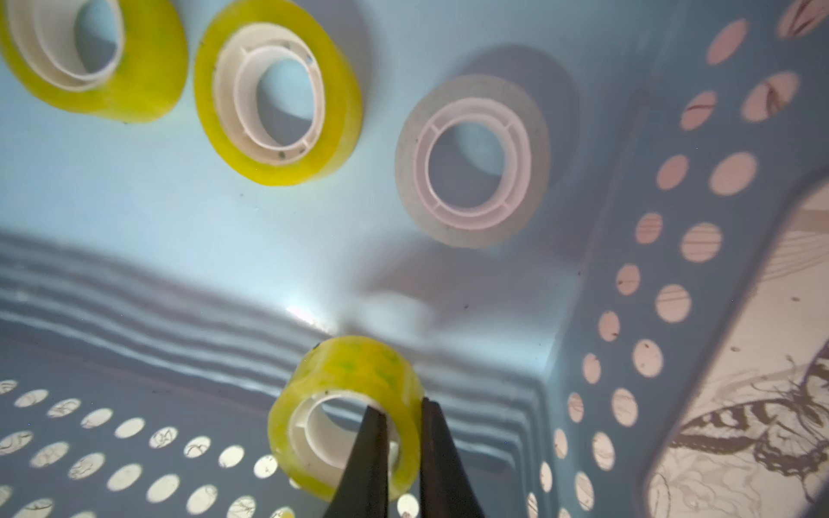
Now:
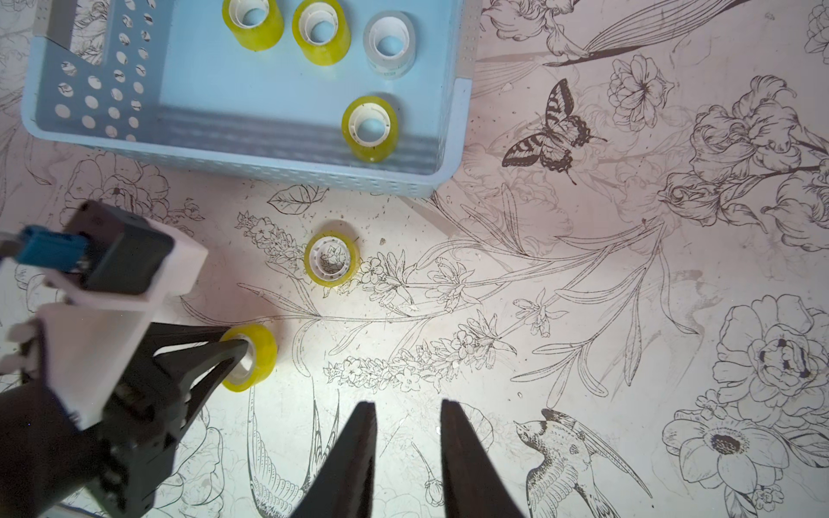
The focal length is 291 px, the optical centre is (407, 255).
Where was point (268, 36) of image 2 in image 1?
[143, 97]
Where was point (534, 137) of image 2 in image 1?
[762, 407]
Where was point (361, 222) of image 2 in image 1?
hidden
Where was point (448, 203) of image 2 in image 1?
hidden
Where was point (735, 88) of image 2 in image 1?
out of view
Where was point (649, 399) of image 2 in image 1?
out of view
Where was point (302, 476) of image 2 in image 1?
out of view
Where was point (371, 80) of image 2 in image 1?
[410, 230]
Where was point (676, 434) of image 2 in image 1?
out of view
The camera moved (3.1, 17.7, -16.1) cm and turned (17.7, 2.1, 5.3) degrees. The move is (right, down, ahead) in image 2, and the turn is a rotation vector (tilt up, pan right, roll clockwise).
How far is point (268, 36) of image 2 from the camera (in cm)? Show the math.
In image 1: (143, 97)
Lens distortion: small, but non-square pixels can throw off triangulation
Depth ≈ 26.7 cm
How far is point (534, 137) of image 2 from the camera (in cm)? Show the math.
In image 1: (762, 407)
Lens distortion: small, but non-square pixels can throw off triangulation
Depth ≈ 26.3 cm
